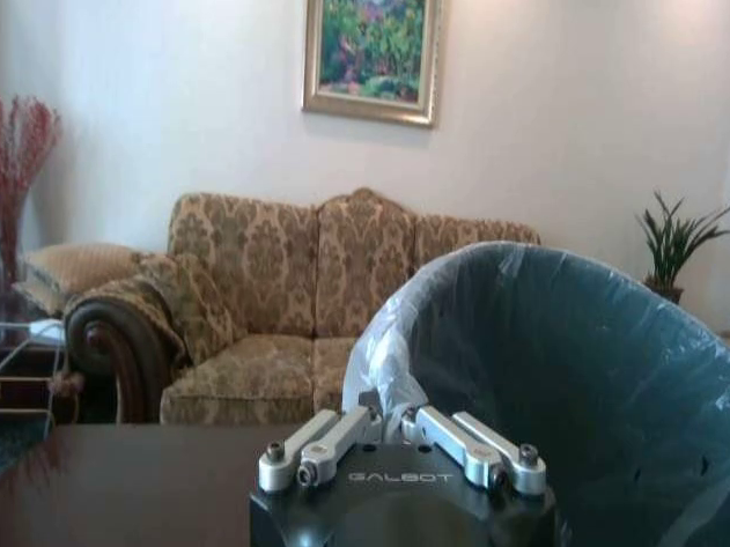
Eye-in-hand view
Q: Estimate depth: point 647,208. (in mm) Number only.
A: 2616
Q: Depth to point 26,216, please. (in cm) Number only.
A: 208.4
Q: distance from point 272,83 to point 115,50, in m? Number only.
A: 0.850
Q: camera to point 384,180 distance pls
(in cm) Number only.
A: 235.2
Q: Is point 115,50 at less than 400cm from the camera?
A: yes
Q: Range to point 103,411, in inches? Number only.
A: 55.8
